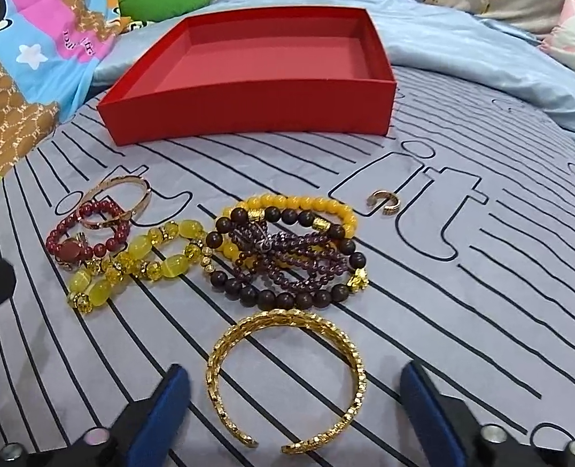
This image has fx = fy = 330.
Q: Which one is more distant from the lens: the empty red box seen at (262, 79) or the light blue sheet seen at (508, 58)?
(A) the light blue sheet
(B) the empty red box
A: A
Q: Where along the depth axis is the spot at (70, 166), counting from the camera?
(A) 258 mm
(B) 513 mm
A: A
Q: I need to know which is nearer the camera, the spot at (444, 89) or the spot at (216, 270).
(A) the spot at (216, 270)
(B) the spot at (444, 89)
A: A
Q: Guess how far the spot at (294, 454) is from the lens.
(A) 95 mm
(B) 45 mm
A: A
